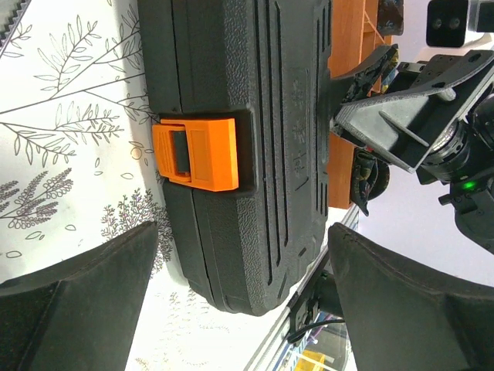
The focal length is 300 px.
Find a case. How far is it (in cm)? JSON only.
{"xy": [245, 61], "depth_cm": 14.1}
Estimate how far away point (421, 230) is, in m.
0.698
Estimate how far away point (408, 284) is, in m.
0.075
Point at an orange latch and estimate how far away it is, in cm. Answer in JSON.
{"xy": [194, 150], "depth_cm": 15.7}
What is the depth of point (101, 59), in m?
0.147
